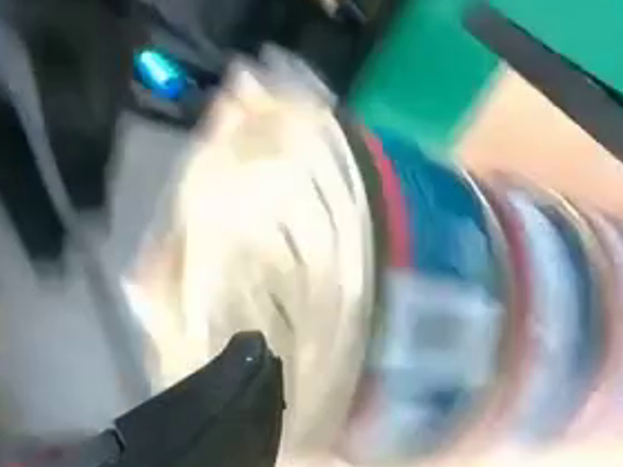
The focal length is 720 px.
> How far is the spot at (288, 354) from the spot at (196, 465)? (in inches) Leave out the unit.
3.0
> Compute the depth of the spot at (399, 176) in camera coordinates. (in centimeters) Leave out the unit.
15.3
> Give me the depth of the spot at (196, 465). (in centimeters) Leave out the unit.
7.5
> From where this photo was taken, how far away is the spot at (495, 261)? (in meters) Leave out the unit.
0.159
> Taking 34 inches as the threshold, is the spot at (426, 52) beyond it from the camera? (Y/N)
N
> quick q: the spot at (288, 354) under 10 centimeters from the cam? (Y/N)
N
